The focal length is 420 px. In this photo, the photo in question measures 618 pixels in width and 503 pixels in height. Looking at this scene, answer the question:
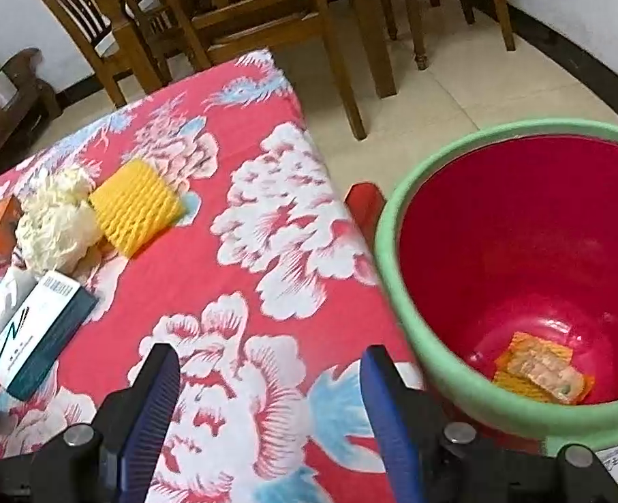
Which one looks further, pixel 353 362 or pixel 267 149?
pixel 267 149

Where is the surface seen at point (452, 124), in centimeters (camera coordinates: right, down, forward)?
(43.7, -37.6, 117.0)

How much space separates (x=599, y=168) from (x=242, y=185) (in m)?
0.293

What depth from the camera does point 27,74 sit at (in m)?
2.092

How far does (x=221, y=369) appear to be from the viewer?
0.203 m

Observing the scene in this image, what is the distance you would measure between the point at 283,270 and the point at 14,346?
18.8 centimetres

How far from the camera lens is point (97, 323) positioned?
24.6 cm

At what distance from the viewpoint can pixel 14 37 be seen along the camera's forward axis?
1.947 metres

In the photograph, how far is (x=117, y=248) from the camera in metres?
0.272

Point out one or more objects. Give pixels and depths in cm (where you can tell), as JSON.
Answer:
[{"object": "orange wrapper", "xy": [541, 367], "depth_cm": 37.6}, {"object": "yellow foam net", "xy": [134, 204]}]

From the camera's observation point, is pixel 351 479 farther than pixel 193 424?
No

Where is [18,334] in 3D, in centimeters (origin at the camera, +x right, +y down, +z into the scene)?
(-19.5, 5.7, 23.1)

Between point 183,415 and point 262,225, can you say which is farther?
point 262,225

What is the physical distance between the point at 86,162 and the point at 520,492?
0.474m

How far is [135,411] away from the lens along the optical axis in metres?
0.084

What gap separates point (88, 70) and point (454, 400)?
285.1 cm

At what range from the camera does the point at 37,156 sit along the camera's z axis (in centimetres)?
49.0

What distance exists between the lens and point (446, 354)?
0.664ft
